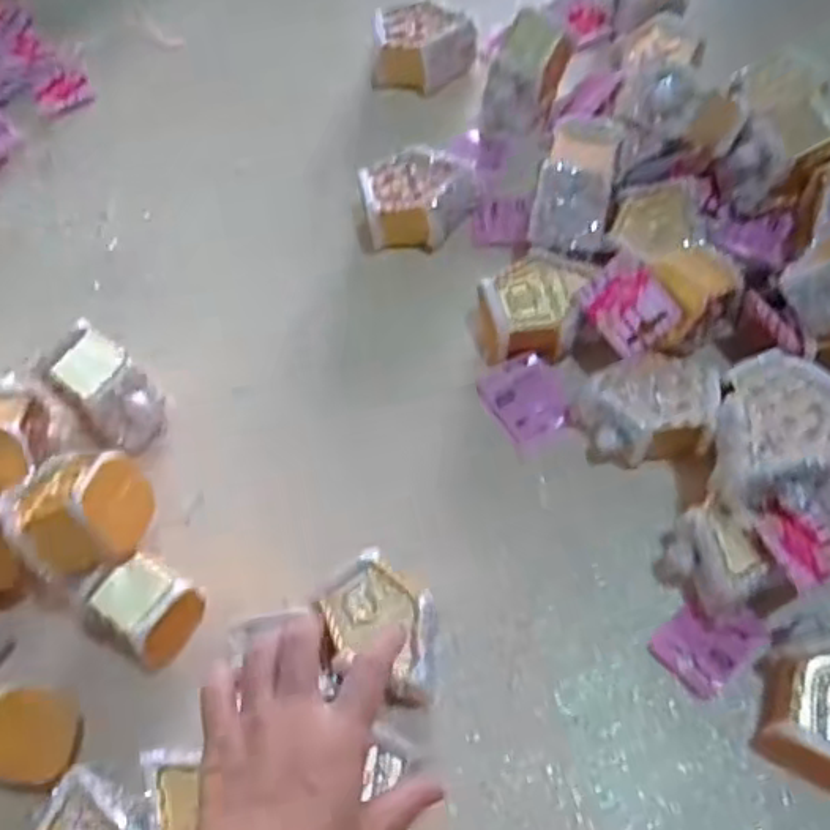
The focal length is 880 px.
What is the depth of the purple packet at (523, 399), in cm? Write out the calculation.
Edges: (485, 407), (564, 373)
True size ~ 5.8 cm
Size in the image = sqrt((564 - 485)**2 + (407 - 373)**2) = 86 px
Distance = focal length * true size / size in the image = 880 * 5.8 / 86 = 59.3 cm
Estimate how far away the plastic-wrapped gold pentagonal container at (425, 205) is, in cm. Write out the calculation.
Edges: (359, 198), (478, 198)
True size ~ 8.8 cm
Size in the image = 478 - 359 = 119 px
Distance = focal length * true size / size in the image = 880 * 8.8 / 119 = 65.1 cm
